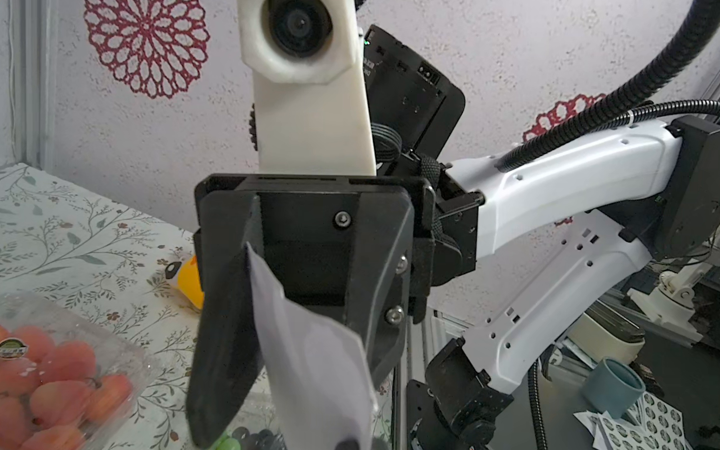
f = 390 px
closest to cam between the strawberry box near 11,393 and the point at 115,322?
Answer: strawberry box near 11,393
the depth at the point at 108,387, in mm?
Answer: 359
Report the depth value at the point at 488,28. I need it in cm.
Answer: 57
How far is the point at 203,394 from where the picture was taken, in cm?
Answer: 10
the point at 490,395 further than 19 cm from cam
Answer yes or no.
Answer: yes
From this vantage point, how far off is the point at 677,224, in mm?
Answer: 321
